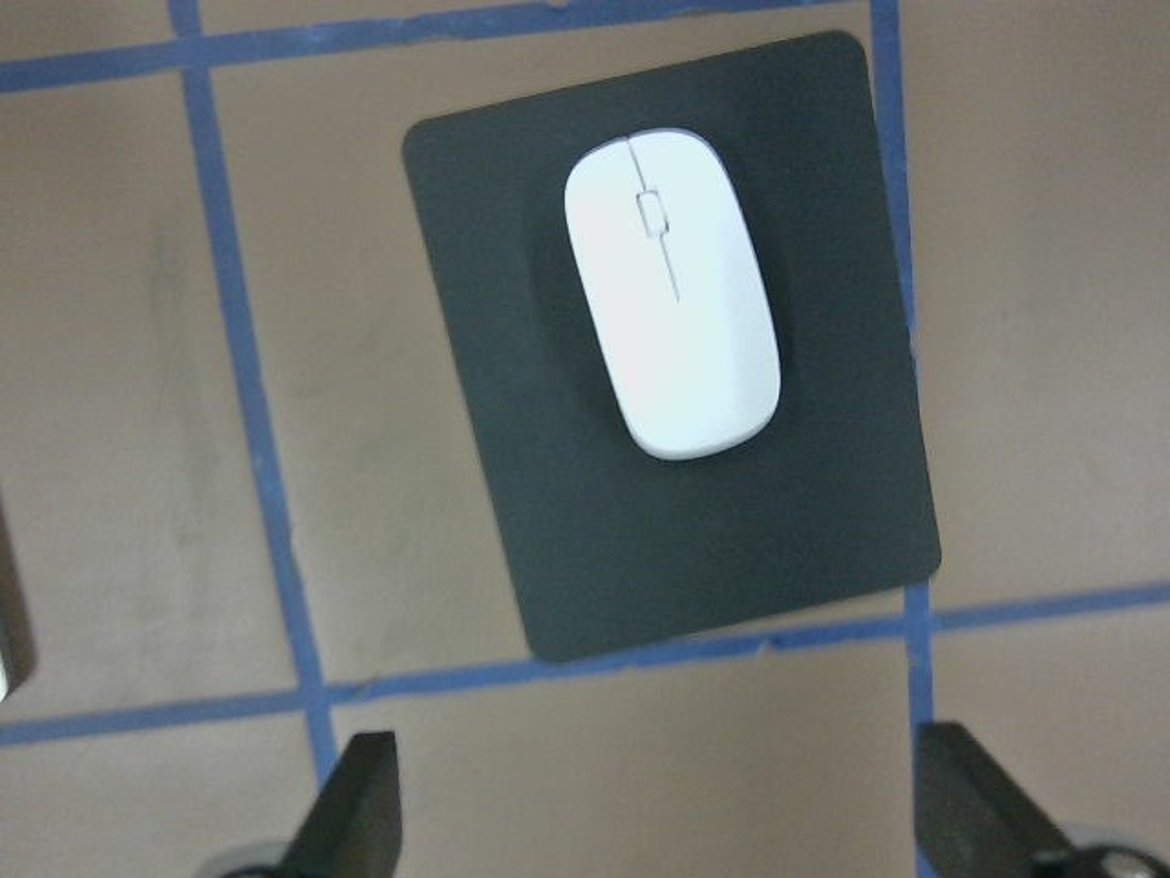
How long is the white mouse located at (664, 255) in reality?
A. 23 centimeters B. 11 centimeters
B
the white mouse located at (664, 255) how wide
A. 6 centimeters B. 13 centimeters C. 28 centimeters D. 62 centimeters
A
